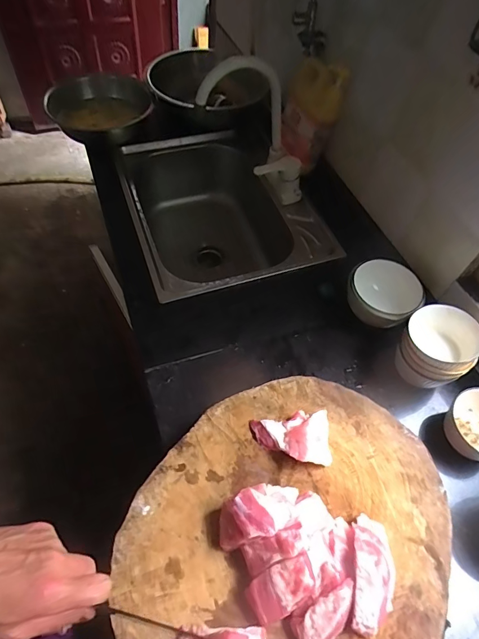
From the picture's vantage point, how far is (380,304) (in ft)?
2.478

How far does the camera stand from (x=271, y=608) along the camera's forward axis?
1.306 ft

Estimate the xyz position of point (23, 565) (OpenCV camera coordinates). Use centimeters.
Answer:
(-17.0, 19.3, 30.4)

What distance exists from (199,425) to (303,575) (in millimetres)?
213

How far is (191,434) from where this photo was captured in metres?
0.522

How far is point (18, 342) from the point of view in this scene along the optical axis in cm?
139.0

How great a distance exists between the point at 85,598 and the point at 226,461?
9.00 inches

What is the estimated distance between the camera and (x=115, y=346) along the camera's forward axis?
1.423 meters

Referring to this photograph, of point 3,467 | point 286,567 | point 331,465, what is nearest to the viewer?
point 286,567

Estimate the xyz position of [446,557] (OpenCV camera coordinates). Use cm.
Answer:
(24.4, 28.1, 45.7)

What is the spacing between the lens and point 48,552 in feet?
1.038

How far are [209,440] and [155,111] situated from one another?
861 millimetres

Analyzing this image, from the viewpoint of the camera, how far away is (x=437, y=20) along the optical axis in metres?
0.631

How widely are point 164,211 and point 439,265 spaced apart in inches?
27.67

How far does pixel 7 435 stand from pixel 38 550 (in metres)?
1.119

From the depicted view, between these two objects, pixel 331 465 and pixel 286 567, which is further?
pixel 331 465

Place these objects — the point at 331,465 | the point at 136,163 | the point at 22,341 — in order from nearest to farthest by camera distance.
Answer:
the point at 331,465 < the point at 136,163 < the point at 22,341

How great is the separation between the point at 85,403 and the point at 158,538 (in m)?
1.007

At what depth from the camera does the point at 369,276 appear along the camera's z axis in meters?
0.736

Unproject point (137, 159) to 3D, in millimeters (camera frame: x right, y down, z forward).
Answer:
(-266, -417, 1005)

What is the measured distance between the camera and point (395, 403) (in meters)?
0.648

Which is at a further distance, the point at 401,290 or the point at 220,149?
the point at 220,149

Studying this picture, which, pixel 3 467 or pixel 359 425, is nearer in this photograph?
pixel 359 425
